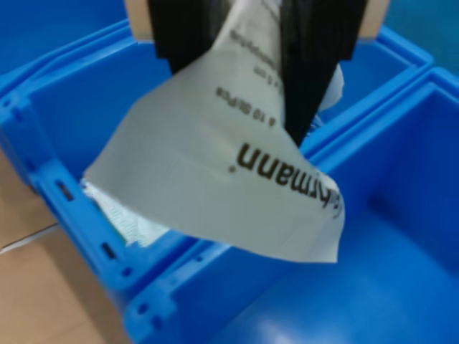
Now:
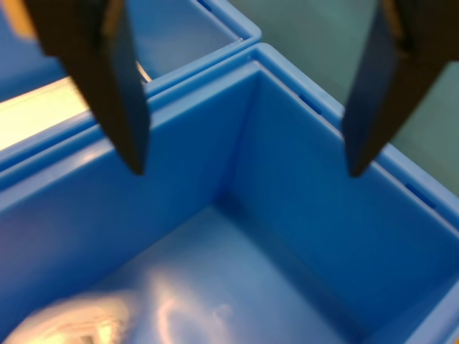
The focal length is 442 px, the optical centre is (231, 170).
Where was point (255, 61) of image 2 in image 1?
[431, 83]
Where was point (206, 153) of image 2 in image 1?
[381, 161]
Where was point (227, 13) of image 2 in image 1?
[400, 45]
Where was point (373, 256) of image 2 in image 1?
out of view
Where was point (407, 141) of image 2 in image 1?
out of view
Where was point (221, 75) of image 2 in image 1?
[406, 96]
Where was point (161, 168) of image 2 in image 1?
[355, 175]
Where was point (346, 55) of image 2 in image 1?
out of view
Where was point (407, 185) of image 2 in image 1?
out of view
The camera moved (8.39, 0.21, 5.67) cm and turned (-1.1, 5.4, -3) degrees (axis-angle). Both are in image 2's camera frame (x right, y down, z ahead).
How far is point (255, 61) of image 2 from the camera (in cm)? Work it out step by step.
Match in image 1: (431, 83)
Lens distortion: small
With the camera's turn undone = (431, 83) rotated by (1.1, -5.4, 3) degrees = (388, 87)
Disparity in x = 388 - 255 = 133 px
Pixels from centre = 388 - 231 = 157 px
Depth = (focal length * move right - pixels from centre * move ahead) / disparity = (442 * 8.39 - 157 * 5.67) / 133 = (3708.38 - 890.19) / 133 = 2818.19 / 133 = 21.2 cm
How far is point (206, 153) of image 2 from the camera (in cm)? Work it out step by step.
Match in image 1: (381, 161)
Lens distortion: small
With the camera's turn undone = (381, 161) rotated by (1.1, -5.4, 3) degrees = (336, 159)
Disparity in x = 336 - 206 = 130 px
Pixels from centre = 336 - 231 = 105 px
Depth = (focal length * move right - pixels from centre * move ahead) / disparity = (442 * 8.39 - 105 * 5.67) / 130 = (3708.38 - 595.35) / 130 = 3113.03 / 130 = 23.9 cm
